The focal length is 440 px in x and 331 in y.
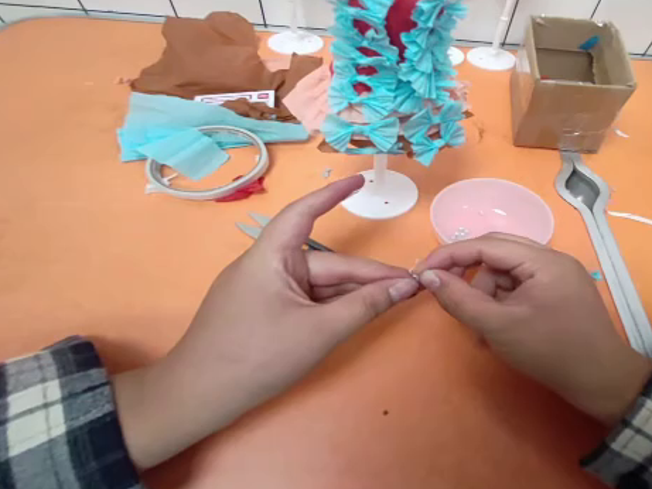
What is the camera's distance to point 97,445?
0.22 m

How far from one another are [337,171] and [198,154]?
109mm

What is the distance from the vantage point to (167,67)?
44.2 centimetres

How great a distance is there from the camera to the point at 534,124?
13.28 inches

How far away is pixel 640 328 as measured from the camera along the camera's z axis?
27.6cm

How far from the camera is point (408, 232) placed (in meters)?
0.34

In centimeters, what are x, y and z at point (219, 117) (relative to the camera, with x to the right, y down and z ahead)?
(-8.9, -14.2, 38.9)

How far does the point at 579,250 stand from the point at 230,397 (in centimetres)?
24.8

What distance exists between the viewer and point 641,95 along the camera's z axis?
15.73 inches

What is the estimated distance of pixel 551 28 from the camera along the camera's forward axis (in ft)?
1.15

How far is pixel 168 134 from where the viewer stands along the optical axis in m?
0.39

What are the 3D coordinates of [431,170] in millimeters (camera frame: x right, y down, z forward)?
(89, -82, 374)

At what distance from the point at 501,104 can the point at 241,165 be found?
26.9cm

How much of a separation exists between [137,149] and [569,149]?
0.37 metres

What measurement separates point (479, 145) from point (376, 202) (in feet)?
0.43

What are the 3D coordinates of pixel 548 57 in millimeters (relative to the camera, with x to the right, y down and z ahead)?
(223, -253, 381)

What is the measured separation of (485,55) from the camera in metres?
0.45
